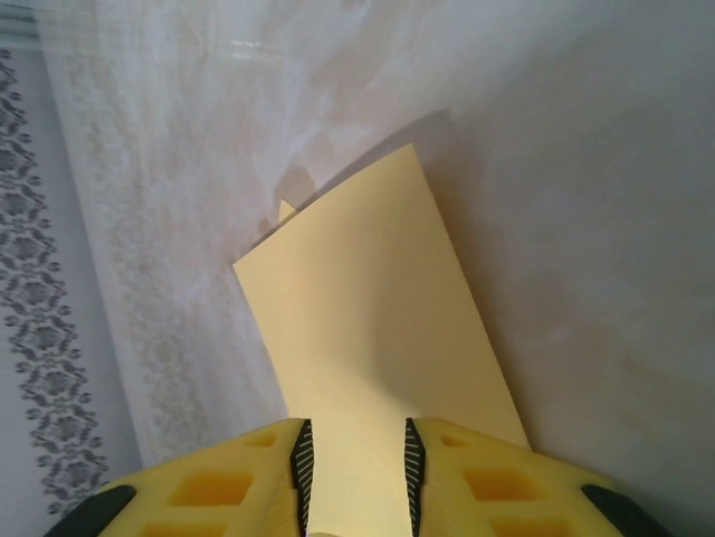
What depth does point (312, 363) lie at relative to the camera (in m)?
0.132

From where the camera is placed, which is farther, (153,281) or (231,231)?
(153,281)

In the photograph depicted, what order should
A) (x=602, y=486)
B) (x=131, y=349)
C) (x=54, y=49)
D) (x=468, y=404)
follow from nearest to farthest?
(x=602, y=486), (x=468, y=404), (x=131, y=349), (x=54, y=49)

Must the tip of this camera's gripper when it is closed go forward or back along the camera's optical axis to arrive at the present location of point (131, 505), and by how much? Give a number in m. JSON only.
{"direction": "back", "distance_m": 0.032}

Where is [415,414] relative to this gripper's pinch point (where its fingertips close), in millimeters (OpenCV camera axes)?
(12, -4, 6)

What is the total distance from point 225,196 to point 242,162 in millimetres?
22

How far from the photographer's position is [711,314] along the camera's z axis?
0.173ft

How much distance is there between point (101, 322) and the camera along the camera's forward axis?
1.936ft

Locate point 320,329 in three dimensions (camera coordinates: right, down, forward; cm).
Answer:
(-1.1, 1.6, 12.4)

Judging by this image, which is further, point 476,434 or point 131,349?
point 131,349

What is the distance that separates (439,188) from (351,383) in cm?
5.9

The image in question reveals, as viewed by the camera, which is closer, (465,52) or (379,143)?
(465,52)

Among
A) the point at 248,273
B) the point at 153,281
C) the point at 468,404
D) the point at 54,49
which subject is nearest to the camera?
the point at 468,404

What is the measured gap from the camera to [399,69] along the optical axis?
8.5cm

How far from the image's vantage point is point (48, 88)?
0.603 m

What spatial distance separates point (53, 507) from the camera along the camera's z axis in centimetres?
53.0

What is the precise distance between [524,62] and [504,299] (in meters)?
0.038

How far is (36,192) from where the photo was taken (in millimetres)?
578

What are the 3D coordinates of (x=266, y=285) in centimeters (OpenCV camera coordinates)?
(-3.0, 0.4, 14.4)

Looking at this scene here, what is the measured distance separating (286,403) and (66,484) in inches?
22.04

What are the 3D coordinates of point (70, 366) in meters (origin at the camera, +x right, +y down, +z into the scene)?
(-0.373, 0.121, 0.566)

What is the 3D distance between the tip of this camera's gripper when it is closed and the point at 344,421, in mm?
32

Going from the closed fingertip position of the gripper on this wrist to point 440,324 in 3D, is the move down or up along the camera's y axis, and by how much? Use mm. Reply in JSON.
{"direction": "up", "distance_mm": 25}

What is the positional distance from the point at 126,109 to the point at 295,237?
0.206 metres

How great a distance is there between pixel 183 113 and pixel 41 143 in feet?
1.798

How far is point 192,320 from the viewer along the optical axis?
9.28 inches

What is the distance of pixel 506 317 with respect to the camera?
0.076 meters
